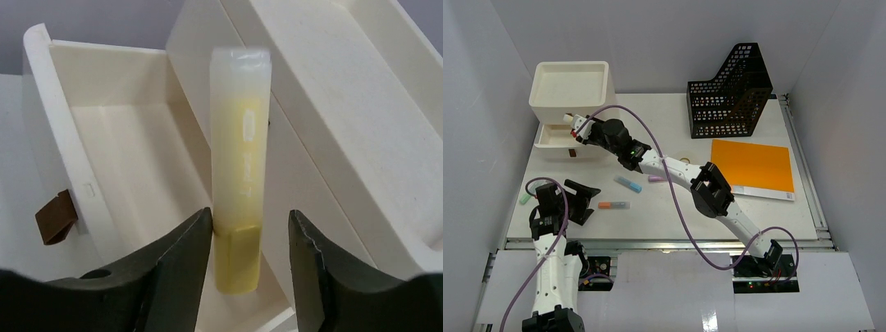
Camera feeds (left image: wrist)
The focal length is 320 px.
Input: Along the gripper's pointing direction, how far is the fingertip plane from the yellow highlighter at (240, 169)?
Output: 7mm
